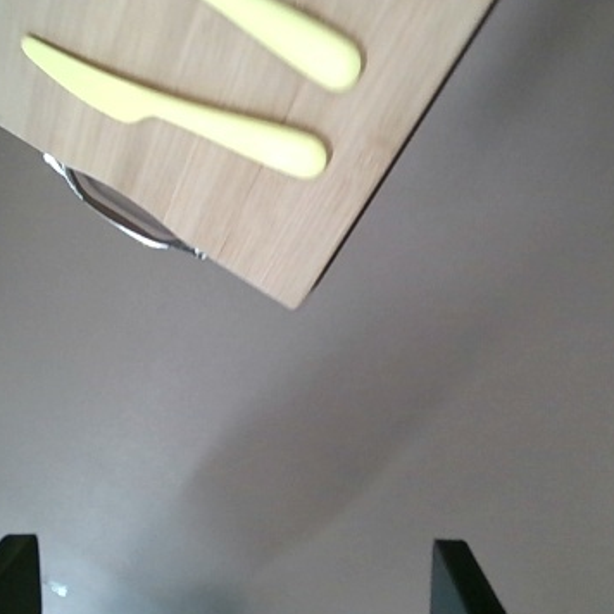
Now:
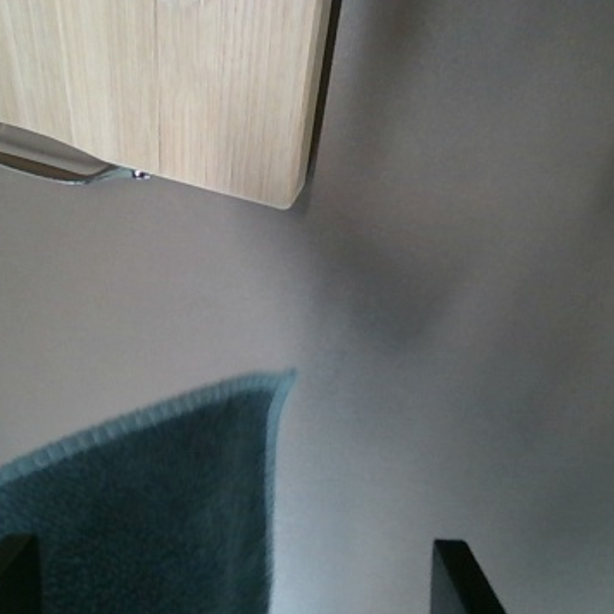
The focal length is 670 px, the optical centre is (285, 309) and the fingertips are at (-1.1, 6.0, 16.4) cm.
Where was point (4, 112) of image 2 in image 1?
[121, 185]
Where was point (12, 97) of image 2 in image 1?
[133, 180]
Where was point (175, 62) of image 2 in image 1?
[256, 205]
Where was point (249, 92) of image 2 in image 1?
[297, 237]
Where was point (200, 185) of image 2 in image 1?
[241, 276]
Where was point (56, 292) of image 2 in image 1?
[91, 303]
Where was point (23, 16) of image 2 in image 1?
[166, 142]
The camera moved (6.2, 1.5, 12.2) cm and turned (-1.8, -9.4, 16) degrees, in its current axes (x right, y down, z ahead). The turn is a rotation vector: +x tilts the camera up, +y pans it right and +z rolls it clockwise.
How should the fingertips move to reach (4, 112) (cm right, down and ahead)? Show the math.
Match in image 1: (121, 185)
Lens distortion: small
Corrected for the turn = (121, 185) rotated by (1.8, 9.4, -16) degrees = (202, 201)
Parallax in x = 202 − 4 = 198 px
Pixels from centre = 202 − 285 = -83 px
Depth = (focal length × move right − pixels from centre × move ahead) ÷ parallax = (670 × 6.2 − (-83) × 12.2) ÷ 198 = (4154 − (-1012.6)) ÷ 198 = 5166.6 ÷ 198 = 26.1 cm
Right of the camera ≈ -11.1 cm
Down from the camera ≈ -7.7 cm
Offset = (right, down, depth) − fingertips = (-11.1, -7.7, 26.1) − (-1.1, 6.0, 16.4) = (-10.0, -13.7, 9.7) cm
If I closed now, would that point be between the fingertips? no
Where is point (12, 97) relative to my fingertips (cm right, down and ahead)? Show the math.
Match in image 1: (133, 180)
Lens distortion: small
Corrected for the turn = (133, 180) rotated by (1.8, 9.4, -16) degrees = (212, 193)
Parallax in x = 212 − 12 = 200 px
Pixels from centre = 212 − 285 = -73 px
Depth = (focal length × move right − pixels from centre × move ahead) ÷ parallax = (670 × 6.2 − (-73) × 12.2) ÷ 200 = (4154 − (-890.6)) ÷ 200 = 5044.6 ÷ 200 = 25.2 cm
Right of the camera = (x − centre x) × depth ÷ focal length = (12 − 285) × 25.2 ÷ 670 = -10.3 cm
Down from the camera = (y − centre y) × depth ÷ focal length = (97 − 309) × 25.2 ÷ 670 = -8.0 cm
Offset = (right, down, depth) − fingertips = (-10.3, -8.0, 25.2) − (-1.1, 6.0, 16.4) = (-9.2, -14.0, 8.8) cm
If I closed now, would that point be between the fingertips? no
